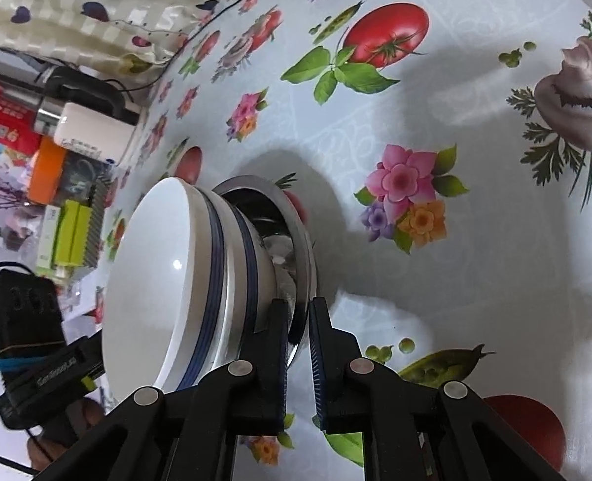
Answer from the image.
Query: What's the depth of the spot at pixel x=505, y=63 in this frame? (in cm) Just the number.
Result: 10.7
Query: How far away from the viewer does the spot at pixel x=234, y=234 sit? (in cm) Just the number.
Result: 11.2
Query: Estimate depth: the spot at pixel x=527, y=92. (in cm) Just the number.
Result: 9.9
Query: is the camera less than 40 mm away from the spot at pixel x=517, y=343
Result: no
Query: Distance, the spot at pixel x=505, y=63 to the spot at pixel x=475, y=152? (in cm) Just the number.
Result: 5.6
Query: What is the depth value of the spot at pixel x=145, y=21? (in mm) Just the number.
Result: 409
